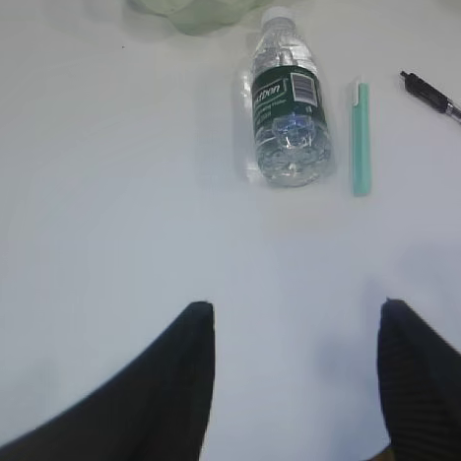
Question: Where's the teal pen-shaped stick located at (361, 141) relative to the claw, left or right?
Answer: Should be right.

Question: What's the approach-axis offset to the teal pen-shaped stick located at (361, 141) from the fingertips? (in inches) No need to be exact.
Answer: Close to 12in.

